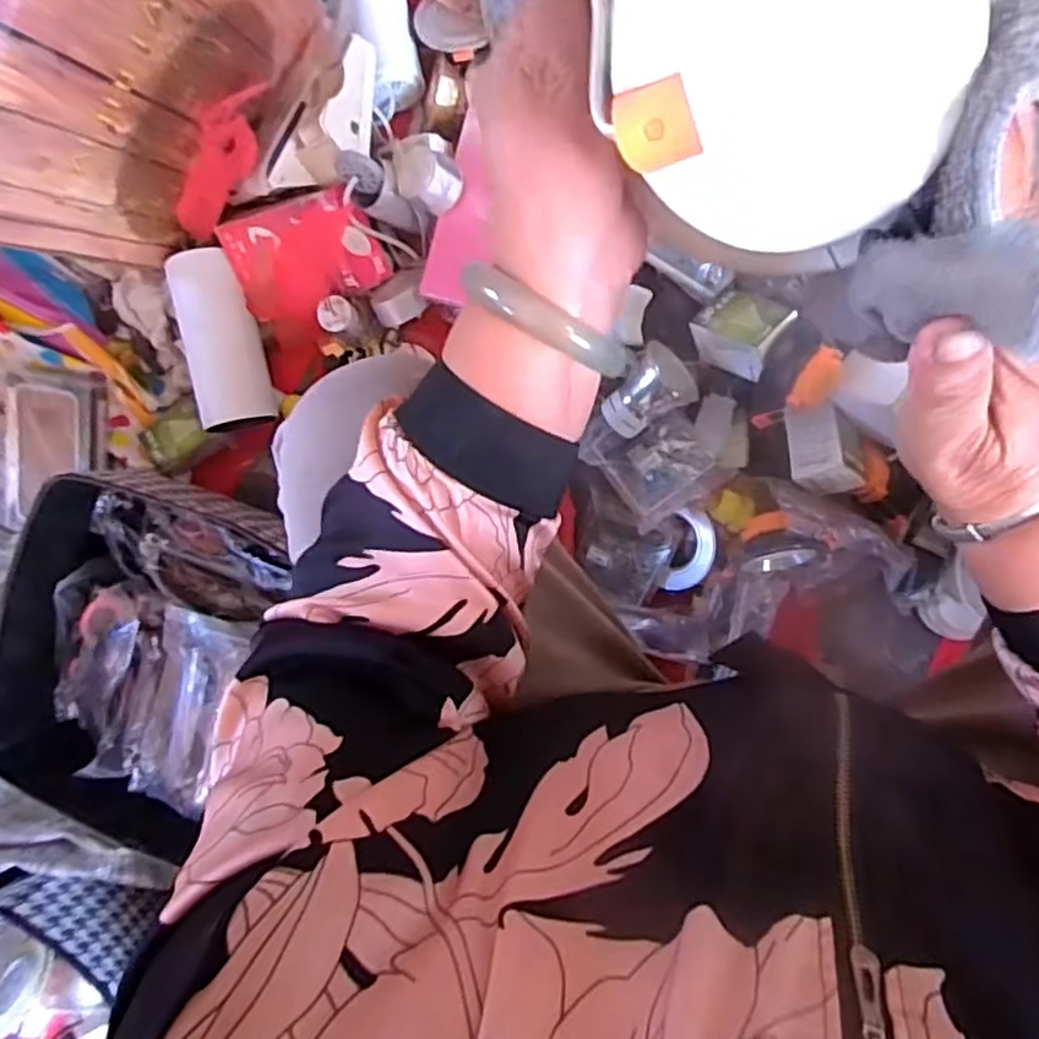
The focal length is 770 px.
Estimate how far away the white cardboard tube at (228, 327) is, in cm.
80.2
